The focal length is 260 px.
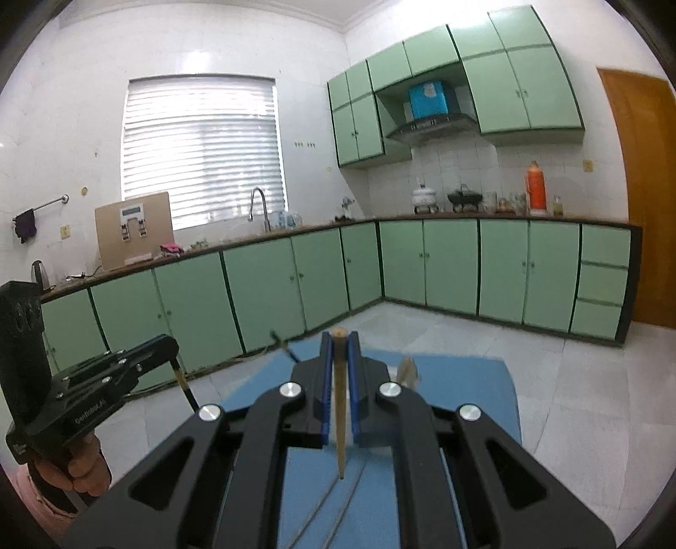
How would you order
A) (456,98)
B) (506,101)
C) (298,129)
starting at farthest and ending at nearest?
(298,129) → (456,98) → (506,101)

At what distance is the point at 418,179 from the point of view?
2.361 meters

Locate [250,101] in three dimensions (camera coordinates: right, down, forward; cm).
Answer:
(-81.6, -161.4, 187.2)

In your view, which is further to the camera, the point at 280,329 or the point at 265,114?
the point at 265,114

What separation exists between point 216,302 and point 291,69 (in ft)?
7.929

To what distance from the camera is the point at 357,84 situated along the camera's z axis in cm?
202.7

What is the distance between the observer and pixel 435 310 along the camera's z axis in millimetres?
2058

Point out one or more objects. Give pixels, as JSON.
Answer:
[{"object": "black chopstick", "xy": [186, 387]}, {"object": "light wooden chopstick", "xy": [339, 406]}]

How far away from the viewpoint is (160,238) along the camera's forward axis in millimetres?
1360

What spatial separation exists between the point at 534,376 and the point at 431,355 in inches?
37.41

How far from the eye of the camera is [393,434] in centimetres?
6.6

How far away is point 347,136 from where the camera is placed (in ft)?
7.713

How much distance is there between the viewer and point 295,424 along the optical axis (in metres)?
0.068

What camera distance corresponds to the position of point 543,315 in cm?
129.6

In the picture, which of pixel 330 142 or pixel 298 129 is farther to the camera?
pixel 330 142

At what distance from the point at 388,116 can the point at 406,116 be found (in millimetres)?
287

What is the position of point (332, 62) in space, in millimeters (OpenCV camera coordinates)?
(-86, -2575, 2313)

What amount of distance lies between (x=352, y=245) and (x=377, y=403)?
2051 mm
